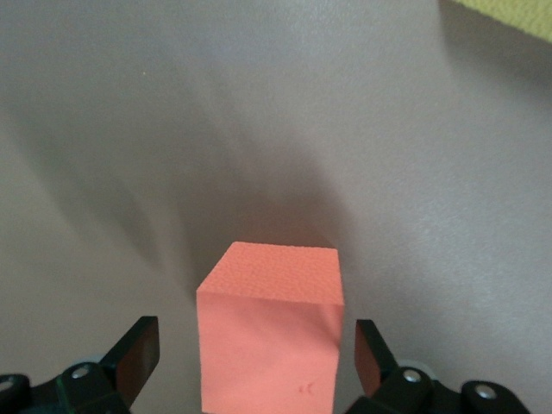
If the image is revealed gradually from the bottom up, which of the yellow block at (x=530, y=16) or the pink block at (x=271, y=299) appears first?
The pink block
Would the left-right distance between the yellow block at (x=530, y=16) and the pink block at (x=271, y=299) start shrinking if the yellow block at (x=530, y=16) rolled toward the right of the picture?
No
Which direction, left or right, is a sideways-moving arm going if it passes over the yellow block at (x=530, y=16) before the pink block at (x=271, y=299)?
Left
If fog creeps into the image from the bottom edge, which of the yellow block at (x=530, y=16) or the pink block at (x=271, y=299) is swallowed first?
The pink block
